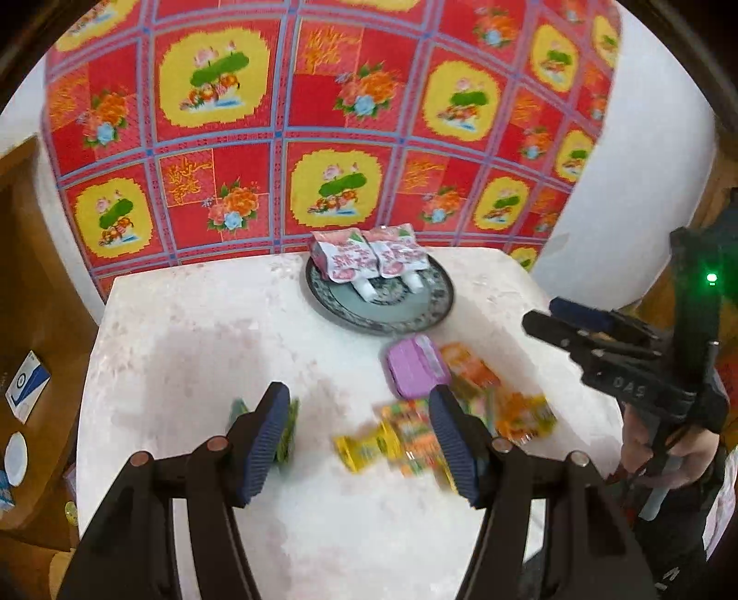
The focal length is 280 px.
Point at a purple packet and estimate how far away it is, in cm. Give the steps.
Pixel: (414, 371)
Endpoints: (390, 379), (440, 354)
Size in pixels = sqrt((440 - 390)**2 + (379 - 354)**2) = 56 px
True size ~ 5.1 cm
Distance = focal length * true size / size in pixels = 280 * 5.1 / 56 = 25.5 cm
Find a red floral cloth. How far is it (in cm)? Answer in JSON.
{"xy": [323, 115], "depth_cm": 24.8}
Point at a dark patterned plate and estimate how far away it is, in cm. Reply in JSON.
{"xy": [392, 318], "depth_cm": 29.8}
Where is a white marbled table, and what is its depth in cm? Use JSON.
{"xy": [207, 346], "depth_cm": 24.1}
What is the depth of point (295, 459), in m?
0.190
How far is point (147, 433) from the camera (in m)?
0.172
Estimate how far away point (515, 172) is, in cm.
36.8
